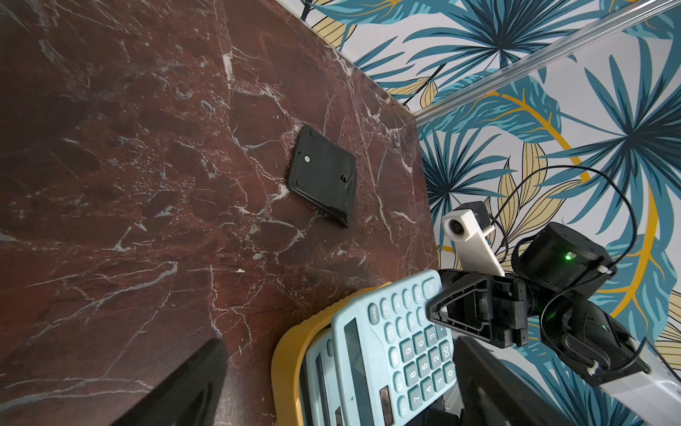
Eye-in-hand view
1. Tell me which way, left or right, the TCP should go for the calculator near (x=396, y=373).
right
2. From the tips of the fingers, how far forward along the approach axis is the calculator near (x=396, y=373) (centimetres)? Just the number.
6.7
